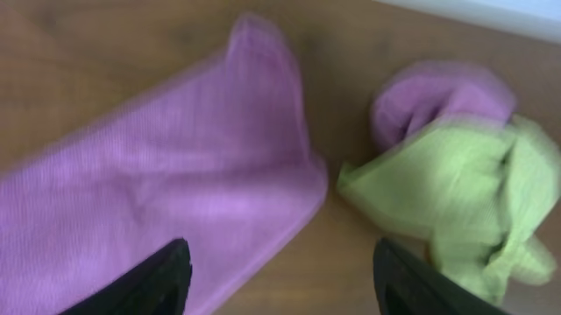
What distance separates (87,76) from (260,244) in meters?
0.207

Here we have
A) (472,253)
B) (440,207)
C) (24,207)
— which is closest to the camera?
(24,207)

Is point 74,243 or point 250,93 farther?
point 250,93

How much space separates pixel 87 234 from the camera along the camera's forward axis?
8.47 inches

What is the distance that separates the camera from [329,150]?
28.8 centimetres

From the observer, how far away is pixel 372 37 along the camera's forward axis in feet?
1.106

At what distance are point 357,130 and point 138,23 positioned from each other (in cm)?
23.8

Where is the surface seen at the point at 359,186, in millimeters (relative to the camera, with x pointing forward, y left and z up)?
(270, -78, -29)

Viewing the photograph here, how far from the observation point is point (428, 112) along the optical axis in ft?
0.950

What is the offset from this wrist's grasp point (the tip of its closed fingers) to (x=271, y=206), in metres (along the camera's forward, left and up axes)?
(0.164, 0.006, -0.011)

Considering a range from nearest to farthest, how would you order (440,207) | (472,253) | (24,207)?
(24,207) → (440,207) → (472,253)

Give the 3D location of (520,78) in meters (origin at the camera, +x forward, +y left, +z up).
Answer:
(0.396, -0.341, 0.110)

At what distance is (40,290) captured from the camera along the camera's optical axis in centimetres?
20.0

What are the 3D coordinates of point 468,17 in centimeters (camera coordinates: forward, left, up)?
(39.5, -26.8, 19.6)

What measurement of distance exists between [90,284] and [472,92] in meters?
0.375

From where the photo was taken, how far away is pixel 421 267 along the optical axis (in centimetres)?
7.0

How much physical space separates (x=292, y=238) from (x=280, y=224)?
1.7cm

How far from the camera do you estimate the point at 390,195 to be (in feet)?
0.864

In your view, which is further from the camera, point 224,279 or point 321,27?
point 321,27

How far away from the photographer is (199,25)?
0.916ft

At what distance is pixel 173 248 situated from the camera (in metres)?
0.084

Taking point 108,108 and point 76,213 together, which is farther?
point 108,108

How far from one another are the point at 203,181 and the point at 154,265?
0.178 m

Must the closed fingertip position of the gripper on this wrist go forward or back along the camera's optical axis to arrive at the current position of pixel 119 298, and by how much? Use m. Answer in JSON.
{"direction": "back", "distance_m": 0.036}

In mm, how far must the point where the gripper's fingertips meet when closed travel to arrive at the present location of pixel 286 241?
167

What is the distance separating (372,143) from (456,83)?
10.0 centimetres

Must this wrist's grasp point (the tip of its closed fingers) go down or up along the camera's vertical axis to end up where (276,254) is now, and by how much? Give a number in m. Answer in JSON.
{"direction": "down", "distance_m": 0.052}
